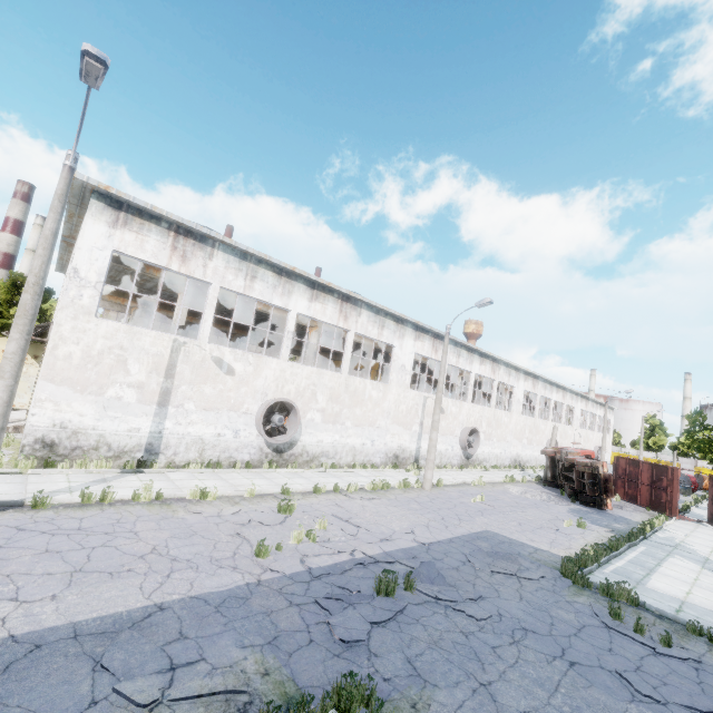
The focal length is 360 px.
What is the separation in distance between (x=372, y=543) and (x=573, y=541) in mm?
8822

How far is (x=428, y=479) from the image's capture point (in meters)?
18.7

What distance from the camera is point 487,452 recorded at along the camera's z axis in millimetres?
31875

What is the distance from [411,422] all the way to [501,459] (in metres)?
14.2

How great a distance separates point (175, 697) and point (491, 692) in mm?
4420

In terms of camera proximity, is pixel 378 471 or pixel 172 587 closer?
pixel 172 587

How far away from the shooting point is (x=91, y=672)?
4.54 meters

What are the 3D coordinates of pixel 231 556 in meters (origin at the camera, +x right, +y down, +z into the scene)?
(-2.86, 4.57, 8.14)

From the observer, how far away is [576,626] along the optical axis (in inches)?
299

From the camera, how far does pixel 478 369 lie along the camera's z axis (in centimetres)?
3067

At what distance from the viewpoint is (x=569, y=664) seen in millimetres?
6277

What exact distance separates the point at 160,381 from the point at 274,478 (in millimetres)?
6320

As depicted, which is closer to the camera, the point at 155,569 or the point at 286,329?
the point at 155,569

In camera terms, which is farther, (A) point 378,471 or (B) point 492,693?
(A) point 378,471

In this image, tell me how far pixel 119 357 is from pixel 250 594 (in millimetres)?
10619

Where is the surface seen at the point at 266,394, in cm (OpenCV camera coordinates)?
(-441, 189, 1752)

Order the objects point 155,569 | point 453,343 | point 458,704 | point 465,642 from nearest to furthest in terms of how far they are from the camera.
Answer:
point 458,704
point 465,642
point 155,569
point 453,343

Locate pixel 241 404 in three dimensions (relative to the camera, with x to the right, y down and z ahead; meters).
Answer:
(-5.39, 2.26, 16.66)

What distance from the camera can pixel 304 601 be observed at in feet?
22.5

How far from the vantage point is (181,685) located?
4.54 m

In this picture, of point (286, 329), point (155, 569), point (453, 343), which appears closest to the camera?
point (155, 569)

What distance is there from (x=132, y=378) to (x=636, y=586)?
18091 mm

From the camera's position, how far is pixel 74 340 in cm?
1256
